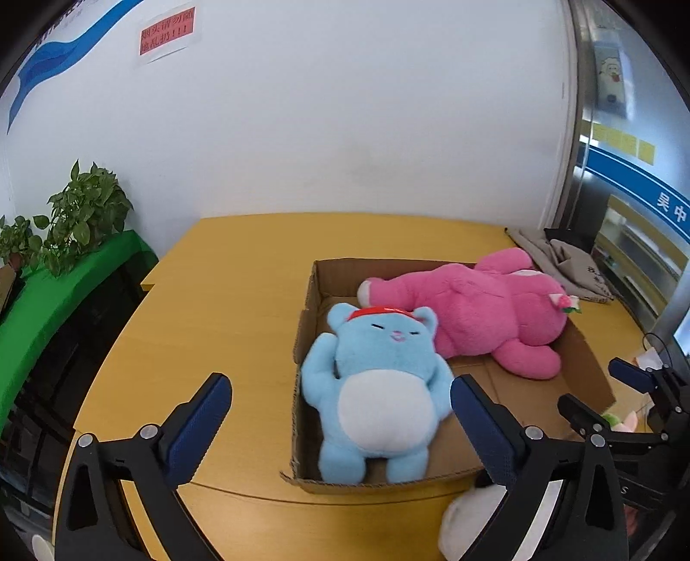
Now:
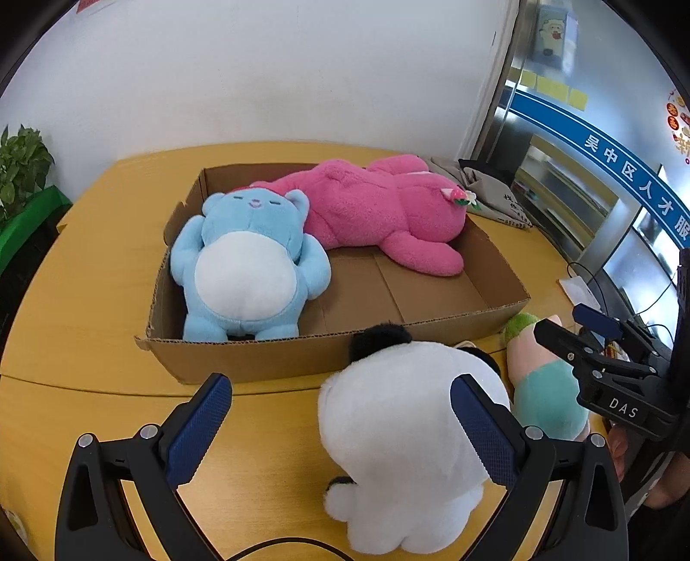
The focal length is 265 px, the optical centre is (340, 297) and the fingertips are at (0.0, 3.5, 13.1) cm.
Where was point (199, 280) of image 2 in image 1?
[344, 418]
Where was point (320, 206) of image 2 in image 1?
[445, 321]
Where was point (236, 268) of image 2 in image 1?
[386, 410]
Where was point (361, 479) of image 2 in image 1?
out of view
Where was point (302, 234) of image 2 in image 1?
[434, 358]
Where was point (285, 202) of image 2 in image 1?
[421, 329]
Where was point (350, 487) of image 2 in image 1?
out of view
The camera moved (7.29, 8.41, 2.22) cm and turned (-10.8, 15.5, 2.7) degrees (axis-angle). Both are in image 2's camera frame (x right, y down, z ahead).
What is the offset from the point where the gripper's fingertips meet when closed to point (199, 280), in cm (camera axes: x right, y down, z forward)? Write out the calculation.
Match in image 1: (344, 418)
Lens distortion: too large to triangulate
Depth by eye ~ 21.6 cm
Right of the camera ~ -12.8 cm
Down from the camera ~ -1.5 cm
From the fingertips = (right, down, depth) - fingertips = (-12.8, -1.5, 21.6) - (0.0, 3.5, 13.1) = (-12.8, -5.0, 8.5) cm
Is that point where the fingertips would close? no
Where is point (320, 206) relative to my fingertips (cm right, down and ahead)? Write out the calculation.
Match in image 1: (445, 321)
Lens distortion: too large to triangulate
Depth by eye ~ 34.5 cm
Right of the camera ~ -2.7 cm
Down from the camera ~ -12.4 cm
From the fingertips = (right, down, depth) - fingertips = (-2.7, -12.4, 34.5) - (0.0, 3.5, 13.1) = (-2.7, -15.9, 21.4) cm
Is that point where the fingertips would close? no
